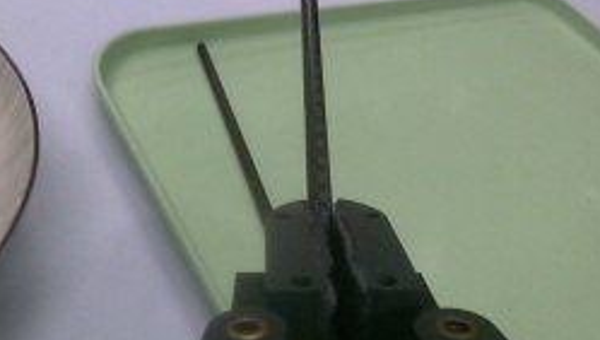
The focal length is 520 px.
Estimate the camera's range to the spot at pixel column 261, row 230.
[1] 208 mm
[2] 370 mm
1
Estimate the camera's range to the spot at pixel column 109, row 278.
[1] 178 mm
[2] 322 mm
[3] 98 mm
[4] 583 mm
1
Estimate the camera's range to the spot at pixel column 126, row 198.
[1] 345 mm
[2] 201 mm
2
